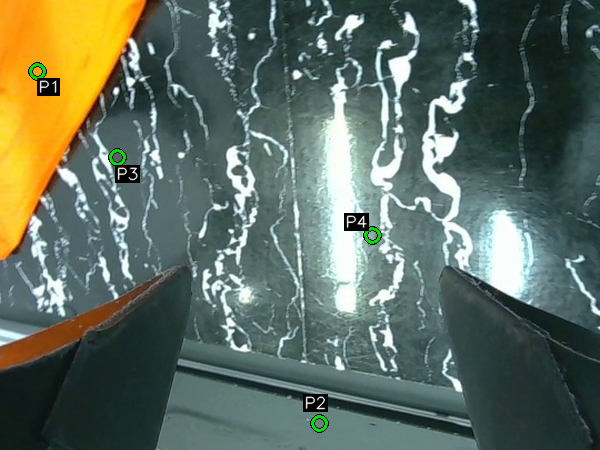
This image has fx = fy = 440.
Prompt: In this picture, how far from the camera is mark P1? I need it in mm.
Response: 444 mm

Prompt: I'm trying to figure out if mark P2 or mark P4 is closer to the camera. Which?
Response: mark P4

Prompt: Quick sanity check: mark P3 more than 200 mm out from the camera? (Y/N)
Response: Y

